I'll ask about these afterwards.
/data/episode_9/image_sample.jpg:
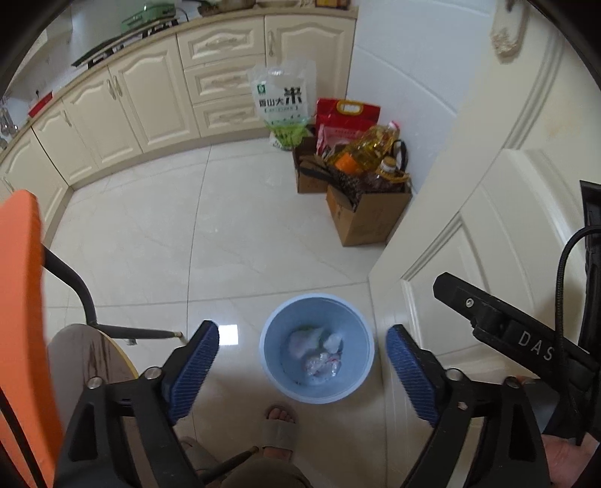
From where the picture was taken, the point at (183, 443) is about 557 mm away.
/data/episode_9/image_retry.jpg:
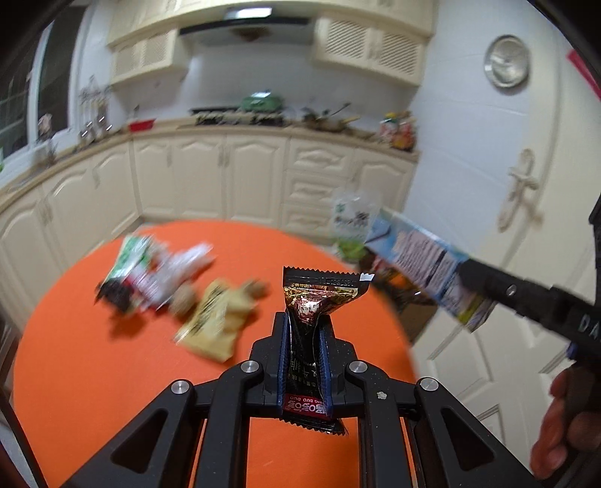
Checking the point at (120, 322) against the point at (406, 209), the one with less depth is the point at (120, 322).
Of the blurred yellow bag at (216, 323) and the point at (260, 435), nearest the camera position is the point at (260, 435).
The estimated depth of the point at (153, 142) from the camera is 1352 mm.
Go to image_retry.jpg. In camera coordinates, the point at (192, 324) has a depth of 271 mm.
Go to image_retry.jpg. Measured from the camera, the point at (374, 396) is 67 mm away.
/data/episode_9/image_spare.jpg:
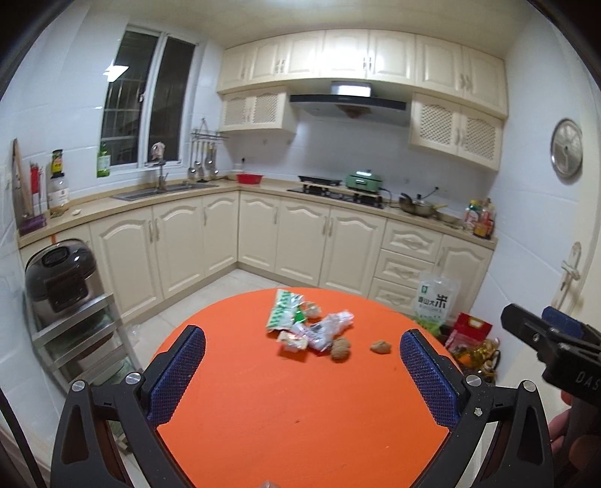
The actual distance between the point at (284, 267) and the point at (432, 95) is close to 2078 mm.
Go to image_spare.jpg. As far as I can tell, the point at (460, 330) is 1087 mm from the camera.
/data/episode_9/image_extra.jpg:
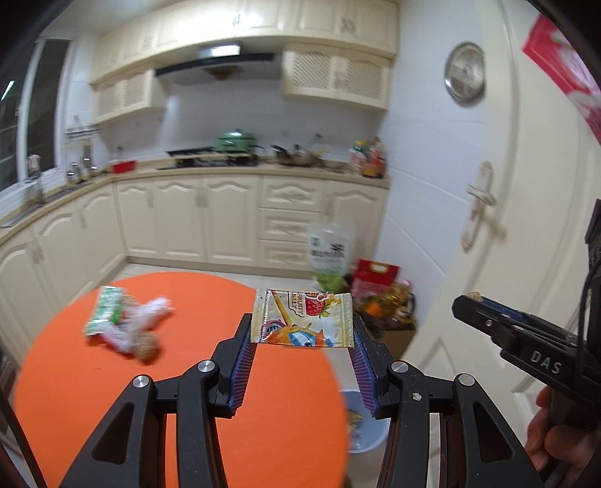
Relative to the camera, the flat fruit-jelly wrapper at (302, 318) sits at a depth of 109 mm.
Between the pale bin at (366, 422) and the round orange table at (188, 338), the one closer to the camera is the round orange table.
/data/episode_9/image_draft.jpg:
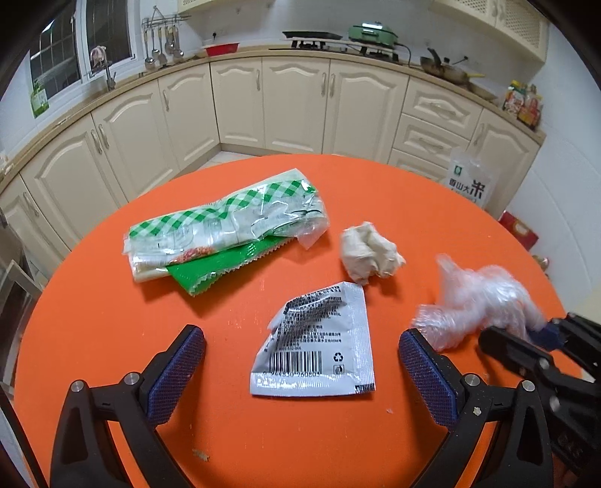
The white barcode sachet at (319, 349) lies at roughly 121 mm from the camera.
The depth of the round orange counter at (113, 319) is 124 mm.
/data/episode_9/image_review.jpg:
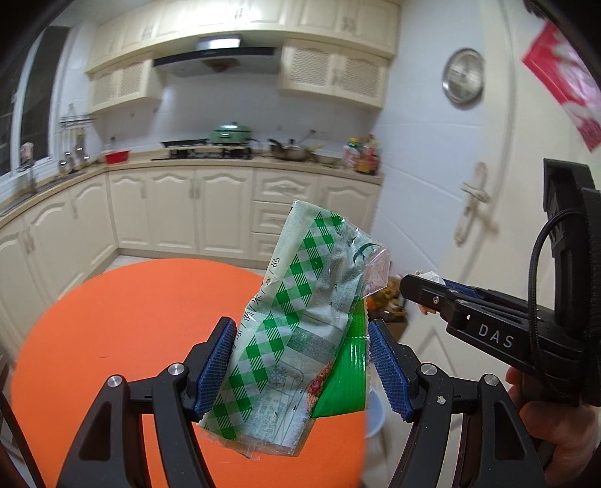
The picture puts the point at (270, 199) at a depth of 1525 mm.
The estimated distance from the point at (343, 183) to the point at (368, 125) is 803 mm.
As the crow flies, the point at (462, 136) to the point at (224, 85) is 1880 mm.
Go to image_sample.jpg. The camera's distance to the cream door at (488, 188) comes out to 258 mm.
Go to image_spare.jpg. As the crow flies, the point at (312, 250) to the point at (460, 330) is 1347 mm.
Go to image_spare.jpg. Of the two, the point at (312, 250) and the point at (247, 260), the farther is the point at (247, 260).
